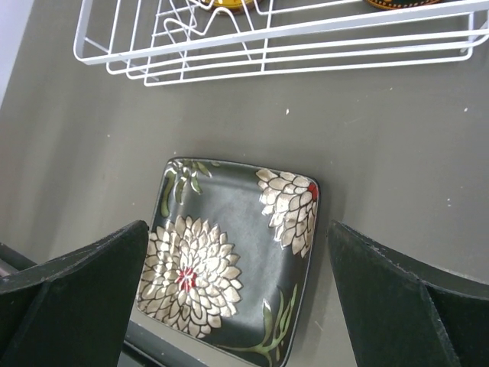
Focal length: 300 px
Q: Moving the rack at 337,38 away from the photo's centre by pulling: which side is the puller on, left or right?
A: right
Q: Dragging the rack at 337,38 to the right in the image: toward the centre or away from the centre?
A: away from the centre
